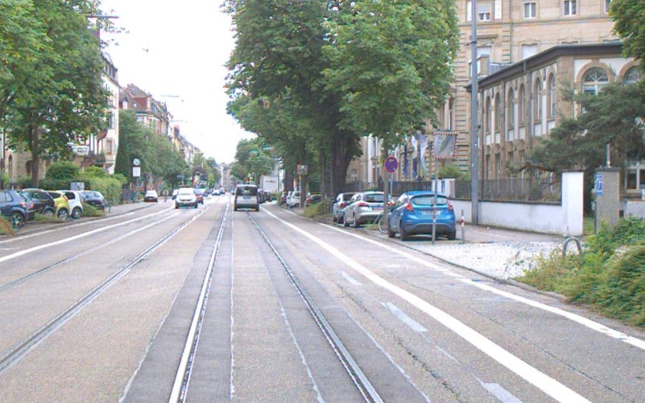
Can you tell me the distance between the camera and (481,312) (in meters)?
14.0

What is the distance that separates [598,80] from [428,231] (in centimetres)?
2261

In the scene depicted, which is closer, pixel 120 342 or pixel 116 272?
pixel 120 342

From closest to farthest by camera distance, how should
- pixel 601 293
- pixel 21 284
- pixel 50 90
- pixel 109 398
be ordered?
pixel 109 398, pixel 601 293, pixel 21 284, pixel 50 90

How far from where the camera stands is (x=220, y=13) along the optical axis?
57.8 metres

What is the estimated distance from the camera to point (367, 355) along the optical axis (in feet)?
33.0

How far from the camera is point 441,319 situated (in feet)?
42.2

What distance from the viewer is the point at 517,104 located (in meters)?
61.7

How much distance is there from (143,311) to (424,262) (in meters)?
11.4

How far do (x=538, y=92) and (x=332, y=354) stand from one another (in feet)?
165

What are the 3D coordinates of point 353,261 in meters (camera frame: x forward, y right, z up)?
(23.65, 0.67, -1.24)

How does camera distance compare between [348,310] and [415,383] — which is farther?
[348,310]

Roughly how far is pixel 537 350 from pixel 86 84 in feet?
165

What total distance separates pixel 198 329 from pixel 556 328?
4.02 meters

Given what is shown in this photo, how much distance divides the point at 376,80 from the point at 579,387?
32.6 m

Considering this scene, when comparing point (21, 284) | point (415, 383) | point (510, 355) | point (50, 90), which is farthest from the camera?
point (50, 90)

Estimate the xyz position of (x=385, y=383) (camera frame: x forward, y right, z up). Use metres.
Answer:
(8.71, 0.50, -1.37)

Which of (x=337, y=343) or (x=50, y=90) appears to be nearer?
(x=337, y=343)

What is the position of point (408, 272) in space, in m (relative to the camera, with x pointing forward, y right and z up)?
(20.83, 1.63, -1.27)

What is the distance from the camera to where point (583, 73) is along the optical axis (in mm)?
53370

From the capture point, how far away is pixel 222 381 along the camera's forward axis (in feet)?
28.8

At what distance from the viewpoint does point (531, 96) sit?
58.9 meters

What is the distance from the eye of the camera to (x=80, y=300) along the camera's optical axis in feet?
48.2
